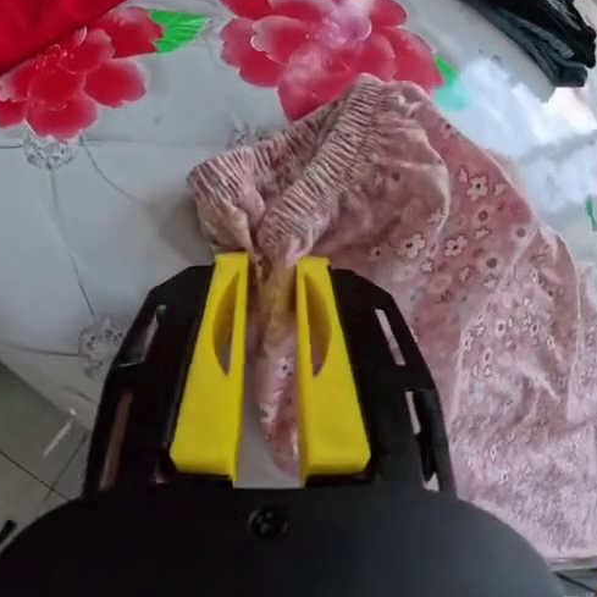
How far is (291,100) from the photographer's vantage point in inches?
7.57

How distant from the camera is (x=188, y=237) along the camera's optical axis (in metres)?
0.165

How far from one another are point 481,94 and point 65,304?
0.374 m

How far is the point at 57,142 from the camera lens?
0.454 ft

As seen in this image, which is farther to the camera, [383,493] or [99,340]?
[99,340]

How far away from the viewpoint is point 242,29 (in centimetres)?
18.0

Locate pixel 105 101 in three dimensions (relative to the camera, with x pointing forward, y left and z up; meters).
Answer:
(0.149, 0.106, 0.106)

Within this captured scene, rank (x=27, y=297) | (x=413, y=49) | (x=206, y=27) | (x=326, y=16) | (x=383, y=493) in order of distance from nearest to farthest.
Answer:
(x=383, y=493) → (x=27, y=297) → (x=206, y=27) → (x=326, y=16) → (x=413, y=49)

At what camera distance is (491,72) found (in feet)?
0.919

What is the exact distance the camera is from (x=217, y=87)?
17.5 cm

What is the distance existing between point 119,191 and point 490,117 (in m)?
0.321

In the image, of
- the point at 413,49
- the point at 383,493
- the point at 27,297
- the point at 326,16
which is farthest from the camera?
the point at 413,49

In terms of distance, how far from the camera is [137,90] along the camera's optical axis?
0.156 metres

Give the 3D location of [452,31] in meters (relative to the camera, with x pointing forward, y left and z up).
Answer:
(0.261, -0.163, 0.264)

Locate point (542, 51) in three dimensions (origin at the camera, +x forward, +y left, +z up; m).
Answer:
(0.318, -0.342, 0.318)

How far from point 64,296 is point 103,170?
6.7 cm

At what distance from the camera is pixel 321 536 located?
1.93 inches

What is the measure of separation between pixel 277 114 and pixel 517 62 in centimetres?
35.5

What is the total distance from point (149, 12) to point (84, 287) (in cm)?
17.9

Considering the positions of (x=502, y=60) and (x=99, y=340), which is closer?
(x=99, y=340)

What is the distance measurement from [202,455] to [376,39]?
29.5cm

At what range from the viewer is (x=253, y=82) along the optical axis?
0.601 ft

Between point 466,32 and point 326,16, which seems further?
point 466,32
